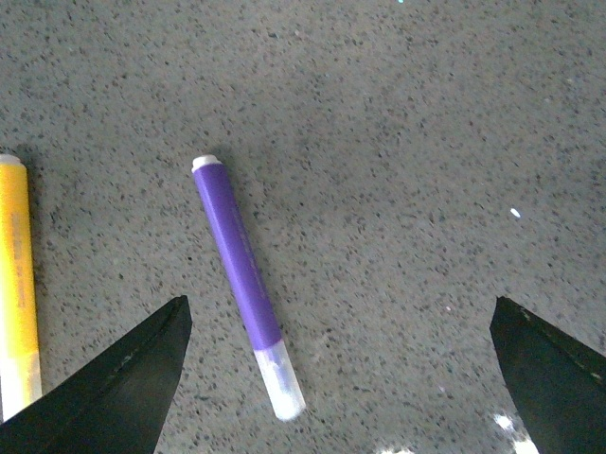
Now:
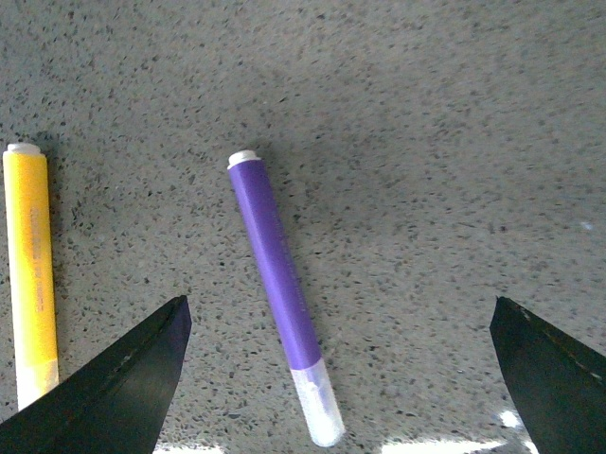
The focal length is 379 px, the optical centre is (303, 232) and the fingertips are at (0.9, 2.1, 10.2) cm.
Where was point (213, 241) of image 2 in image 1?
[181, 238]
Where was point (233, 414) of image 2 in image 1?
[203, 397]
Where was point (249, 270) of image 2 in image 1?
[214, 264]
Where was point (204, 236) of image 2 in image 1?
[172, 234]
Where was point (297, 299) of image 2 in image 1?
[257, 287]
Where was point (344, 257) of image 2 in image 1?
[300, 249]
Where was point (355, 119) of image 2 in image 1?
[306, 125]
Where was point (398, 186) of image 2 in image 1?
[346, 183]
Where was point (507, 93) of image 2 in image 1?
[439, 98]
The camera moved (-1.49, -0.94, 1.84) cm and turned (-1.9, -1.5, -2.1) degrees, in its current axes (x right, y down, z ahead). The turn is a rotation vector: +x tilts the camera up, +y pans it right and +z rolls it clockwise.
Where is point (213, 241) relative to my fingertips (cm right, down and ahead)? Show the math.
Match in image 1: (181, 238)
Lens distortion: small
With the camera's turn undone = (181, 238) rotated by (1.9, 1.5, 2.1) degrees = (192, 221)
Shift in x = 192 - 213 = -21 px
Pixels from centre = 192 - 303 = -111 px
Depth = (focal length * move right - pixels from centre * move ahead) / shift = (379 * (-1.49) - (-111) * 1.84) / (-21) = (-564.71 - (-204.24)) / (-21) = -360.47 / (-21) = 17.2 cm
Right of the camera = (x - centre x) * depth / focal length = (213 - 303) * 17.2 / 379 = -4.1 cm
Down from the camera = (y - centre y) * depth / focal length = (241 - 232) * 17.2 / 379 = 0.4 cm
Offset = (right, down, depth) - fingertips = (-4.1, 0.4, 17.2) - (0.9, 2.1, 10.2) = (-5.0, -1.7, 7.0) cm
Would the fingertips close on that exact spot? no
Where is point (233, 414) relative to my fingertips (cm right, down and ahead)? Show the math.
Match in image 1: (203, 397)
Lens distortion: small
With the camera's turn undone = (203, 397) rotated by (1.9, 1.5, 2.1) degrees = (209, 378)
Shift in y = 378 - 414 = -36 px
Pixels from centre = 378 - 232 = 146 px
Depth = (focal length * move down - pixels from centre * move ahead) / shift = (379 * (-0.94) - 146 * 1.84) / (-36) = (-356.26 - 268.64) / (-36) = -624.9 / (-36) = 17.4 cm
Right of the camera = (x - centre x) * depth / focal length = (233 - 303) * 17.4 / 379 = -3.2 cm
Down from the camera = (y - centre y) * depth / focal length = (414 - 232) * 17.4 / 379 = 8.4 cm
Offset = (right, down, depth) - fingertips = (-3.2, 8.4, 17.4) - (0.9, 2.1, 10.2) = (-4.1, 6.3, 7.2) cm
Would the fingertips close on that exact spot? no
